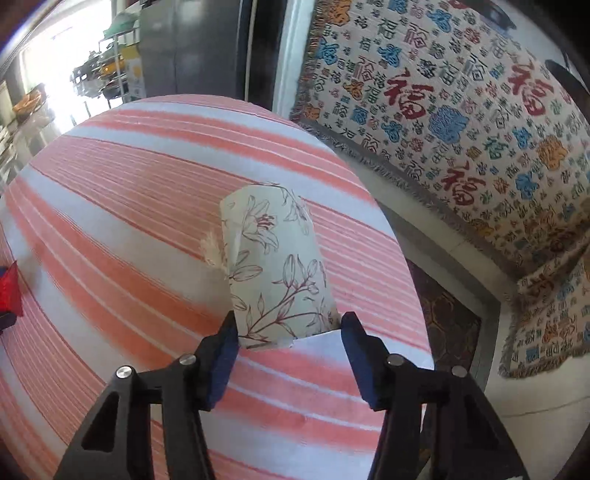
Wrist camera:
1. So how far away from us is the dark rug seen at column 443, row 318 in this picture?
I'd say 23.8 in.
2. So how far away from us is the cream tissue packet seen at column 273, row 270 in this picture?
I'd say 4.5 in.
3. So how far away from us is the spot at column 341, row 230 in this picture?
I'd say 7.2 in.
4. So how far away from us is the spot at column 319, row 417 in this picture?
I'd say 4.5 in.
